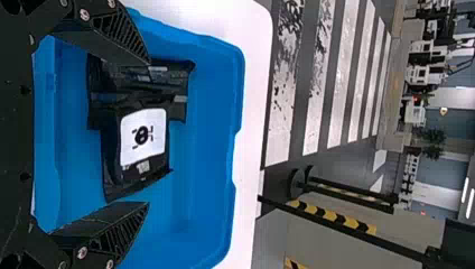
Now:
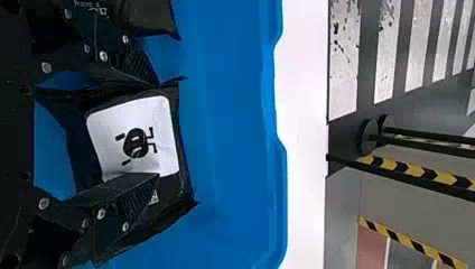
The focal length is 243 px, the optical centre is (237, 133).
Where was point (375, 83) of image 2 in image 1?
[304, 139]
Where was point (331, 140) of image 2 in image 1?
[265, 184]
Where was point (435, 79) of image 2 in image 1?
[349, 140]
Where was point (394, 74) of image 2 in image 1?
[319, 133]
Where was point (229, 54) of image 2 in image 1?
[211, 135]
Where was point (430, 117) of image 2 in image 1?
[346, 171]
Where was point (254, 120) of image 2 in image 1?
[221, 172]
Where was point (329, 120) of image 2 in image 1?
[265, 166]
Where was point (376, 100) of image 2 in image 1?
[305, 152]
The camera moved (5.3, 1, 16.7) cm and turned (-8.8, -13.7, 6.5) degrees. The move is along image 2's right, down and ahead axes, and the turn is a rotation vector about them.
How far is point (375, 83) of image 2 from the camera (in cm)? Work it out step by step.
Same point in image 1: (304, 139)
Lens distortion: small
Without the rotation = (304, 139) rotated by (8.8, 13.7, -6.5) degrees = (372, 88)
Parallax in y = 88 - 83 = 5 px, too small to triangulate
Depth by eye ≈ 214.8 cm
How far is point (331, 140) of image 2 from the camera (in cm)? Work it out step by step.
Same point in image 1: (265, 184)
Lens distortion: small
Without the rotation = (265, 184) rotated by (8.8, 13.7, -6.5) degrees = (329, 141)
Parallax in x = 329 - 331 = -2 px, too small to triangulate
Depth by eye ≈ 185.3 cm
